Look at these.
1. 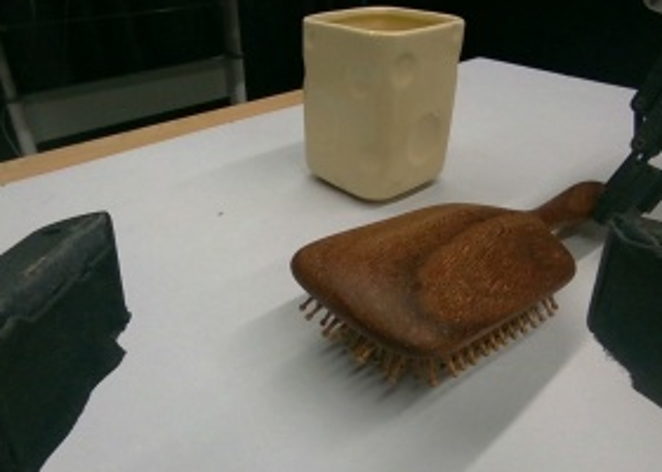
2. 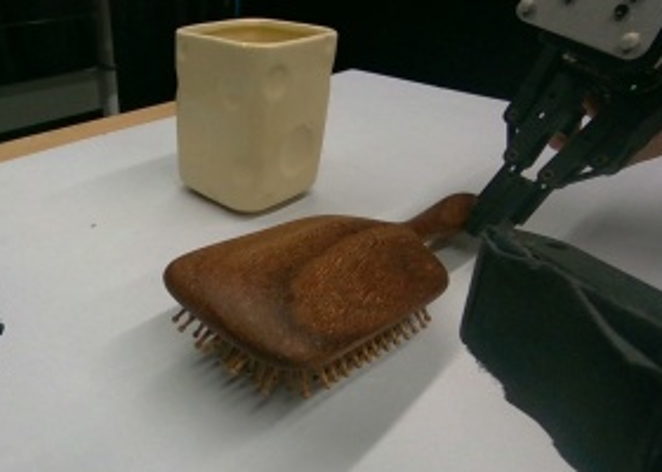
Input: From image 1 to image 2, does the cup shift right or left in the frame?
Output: Left
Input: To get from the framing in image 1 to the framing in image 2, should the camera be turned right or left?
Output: Right
